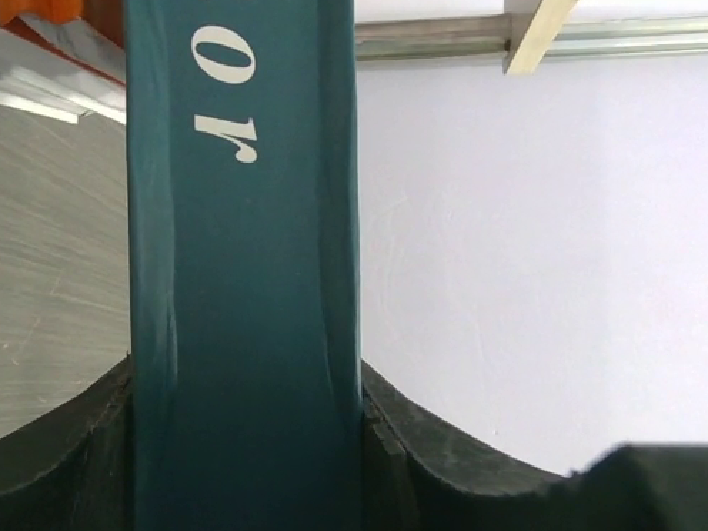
Which is closer to where the photo was taken from, the surface at column 511, row 281 or the surface at column 226, row 266?

The surface at column 226, row 266.

Which is closer to where the photo was taken from, the surface at column 443, row 393 or the surface at column 333, row 360?

The surface at column 333, row 360.

Where along the depth axis is the surface at column 349, row 231, counting from the camera? A rough figure will do.

Roughly 10 cm.

Range to the surface at column 190, row 448? A rough figure will do.

Roughly 10 cm.

how far away is the surface at column 156, row 350 from the camera in this shot
A rough figure will do.

Roughly 10 cm.

If I drew a straight line from the surface at column 349, row 231 to the surface at column 333, row 360, how long would it be? A rough figure will do.

Roughly 2 cm.

